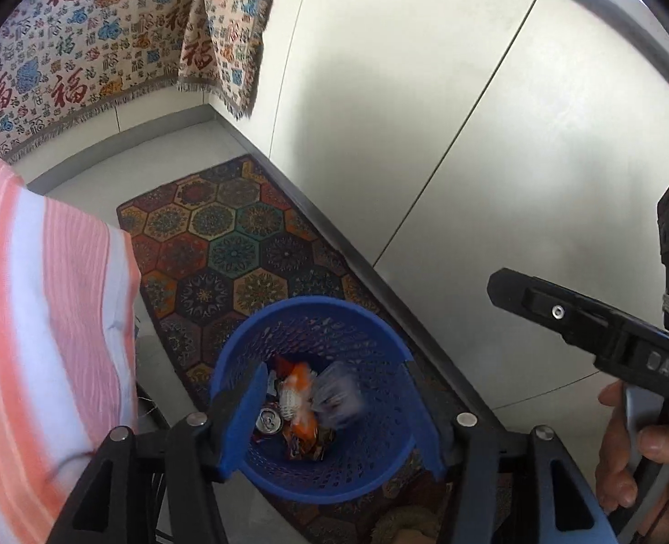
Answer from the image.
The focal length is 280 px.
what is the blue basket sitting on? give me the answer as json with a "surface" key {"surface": "patterned rug"}
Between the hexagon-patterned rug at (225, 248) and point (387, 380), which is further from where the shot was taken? the hexagon-patterned rug at (225, 248)
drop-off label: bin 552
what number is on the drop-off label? the drop-off label says bin 552.
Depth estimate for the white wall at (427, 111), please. 342 millimeters
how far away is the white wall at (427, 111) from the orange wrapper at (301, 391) 481 millimeters
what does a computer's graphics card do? it handles the work of drawing images and video so they can be shown on a screen.
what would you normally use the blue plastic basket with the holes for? it's normally used for holding or carrying things, and here it seems to be holding trash.
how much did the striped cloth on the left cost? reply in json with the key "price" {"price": "can't tell from the photo"}
